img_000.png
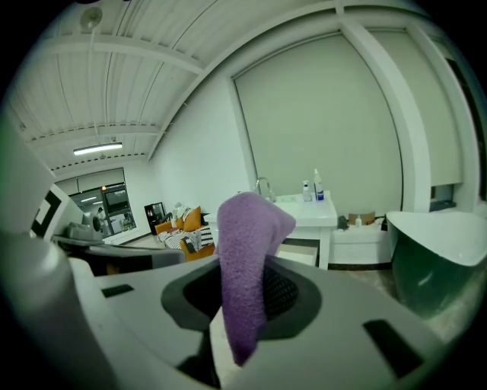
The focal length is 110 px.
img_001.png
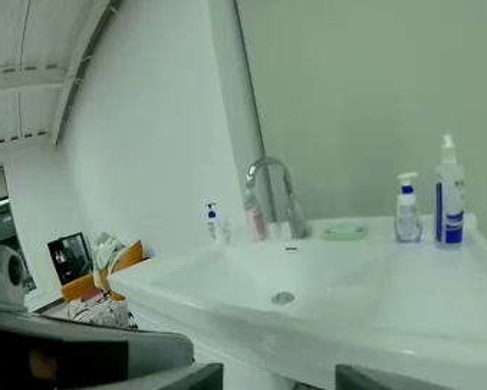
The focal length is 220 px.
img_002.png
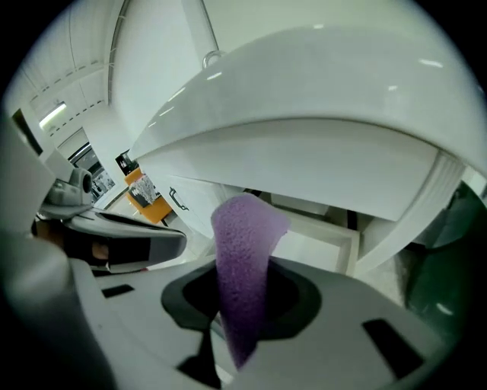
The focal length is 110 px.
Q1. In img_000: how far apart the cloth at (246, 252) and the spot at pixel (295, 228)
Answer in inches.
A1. ~24 in

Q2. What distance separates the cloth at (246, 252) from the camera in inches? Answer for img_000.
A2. ~3 in

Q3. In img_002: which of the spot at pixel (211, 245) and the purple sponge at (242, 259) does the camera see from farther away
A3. the spot at pixel (211, 245)

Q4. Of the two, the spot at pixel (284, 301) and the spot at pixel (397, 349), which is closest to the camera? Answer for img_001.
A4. the spot at pixel (397, 349)

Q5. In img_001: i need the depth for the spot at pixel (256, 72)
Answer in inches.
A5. ~39 in

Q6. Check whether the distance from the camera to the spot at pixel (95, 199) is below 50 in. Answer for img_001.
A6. no

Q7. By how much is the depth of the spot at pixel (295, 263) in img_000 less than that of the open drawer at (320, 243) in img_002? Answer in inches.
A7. 5 in

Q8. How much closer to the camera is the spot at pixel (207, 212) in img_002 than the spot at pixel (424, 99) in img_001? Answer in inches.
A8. 9 in

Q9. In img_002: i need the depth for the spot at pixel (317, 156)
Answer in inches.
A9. ~4 in

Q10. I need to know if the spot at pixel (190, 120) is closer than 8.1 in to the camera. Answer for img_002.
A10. yes

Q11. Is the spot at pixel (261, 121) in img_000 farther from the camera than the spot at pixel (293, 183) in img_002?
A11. yes

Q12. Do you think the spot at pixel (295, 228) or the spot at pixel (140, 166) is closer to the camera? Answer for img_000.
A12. the spot at pixel (295, 228)

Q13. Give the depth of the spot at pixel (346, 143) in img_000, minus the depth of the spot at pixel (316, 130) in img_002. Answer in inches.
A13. 28 in

